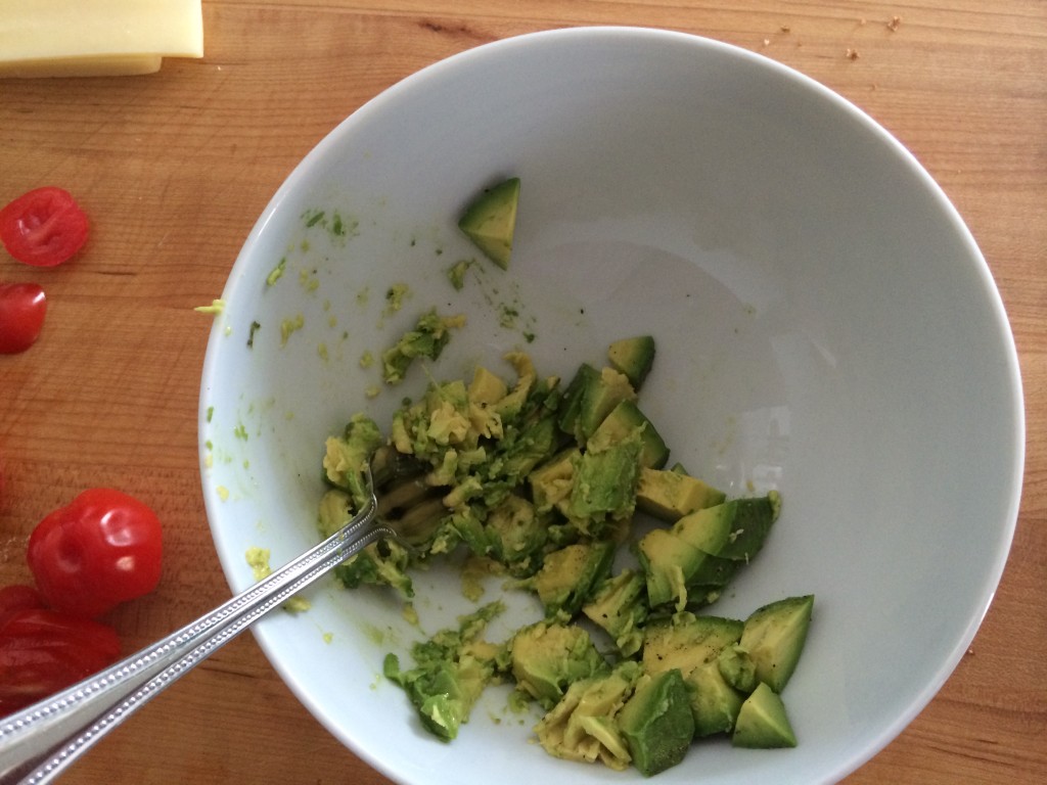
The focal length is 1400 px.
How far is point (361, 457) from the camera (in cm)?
30.6
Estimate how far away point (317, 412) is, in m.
0.301
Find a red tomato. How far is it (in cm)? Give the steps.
Position in the image: (96, 553)
Endpoints: (37, 585), (158, 519)
Span in the image = √((158 - 37)² + (585 - 519)²) = 138 px
Actual span ≈ 3.1 cm
Distance = focal length · actual span / span in the image = 1400 · 3.1 / 138 = 31.4 cm
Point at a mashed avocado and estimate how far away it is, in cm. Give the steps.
Position in the image: (565, 553)
Endpoints: (385, 377), (779, 745)
Span in the image = √((779 - 385)² + (745 - 377)²) = 539 px
Actual span ≈ 11.8 cm
Distance = focal length · actual span / span in the image = 1400 · 11.8 / 539 = 30.6 cm
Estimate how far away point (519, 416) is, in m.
0.318
